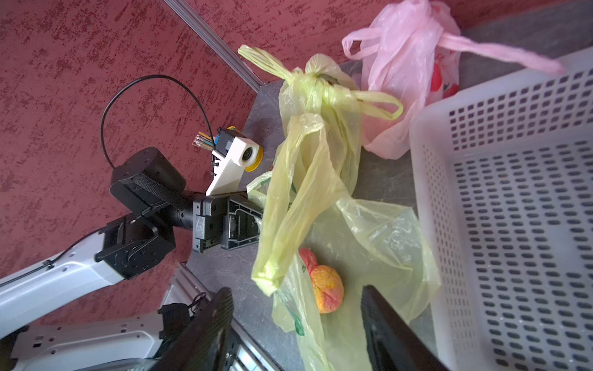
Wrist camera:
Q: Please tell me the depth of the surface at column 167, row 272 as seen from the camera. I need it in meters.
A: Its depth is about 0.736m.
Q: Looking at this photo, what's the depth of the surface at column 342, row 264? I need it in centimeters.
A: Estimated at 40.1cm.
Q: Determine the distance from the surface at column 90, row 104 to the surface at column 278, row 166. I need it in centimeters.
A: Best guess: 64.2cm.
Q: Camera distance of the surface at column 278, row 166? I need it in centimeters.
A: The depth is 19.8cm.
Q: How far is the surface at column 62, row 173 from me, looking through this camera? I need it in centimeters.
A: It's 52.1cm away.
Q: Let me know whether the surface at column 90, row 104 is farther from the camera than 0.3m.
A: Yes
